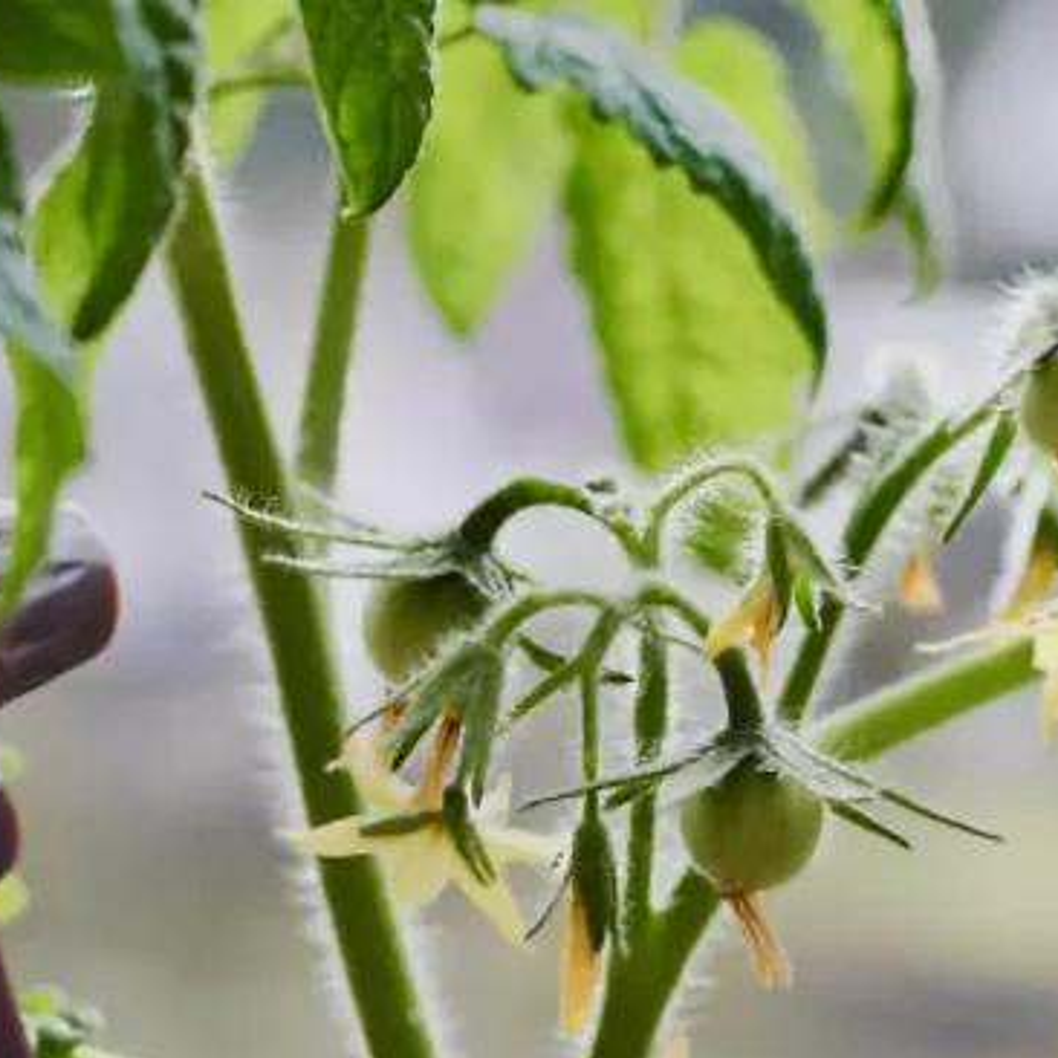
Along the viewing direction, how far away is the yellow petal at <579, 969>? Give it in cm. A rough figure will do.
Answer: 34 centimeters
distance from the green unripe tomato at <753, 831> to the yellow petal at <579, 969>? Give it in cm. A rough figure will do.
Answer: 2 centimeters
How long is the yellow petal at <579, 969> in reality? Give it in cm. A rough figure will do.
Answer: 1 centimeter
